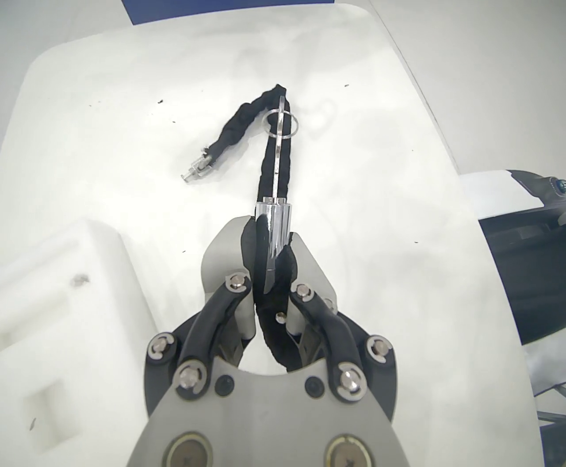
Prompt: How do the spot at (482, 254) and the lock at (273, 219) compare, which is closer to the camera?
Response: It looks like the lock at (273, 219) is nearer.

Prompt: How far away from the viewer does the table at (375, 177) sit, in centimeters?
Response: Estimated at 25.1cm.

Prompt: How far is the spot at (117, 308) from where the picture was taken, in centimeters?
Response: The depth is 18.2cm.

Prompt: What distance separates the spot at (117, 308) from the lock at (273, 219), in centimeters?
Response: Around 17.0cm, point to point.

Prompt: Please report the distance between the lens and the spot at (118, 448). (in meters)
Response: The depth is 0.154m.

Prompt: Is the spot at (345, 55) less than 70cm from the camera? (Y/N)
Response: Y

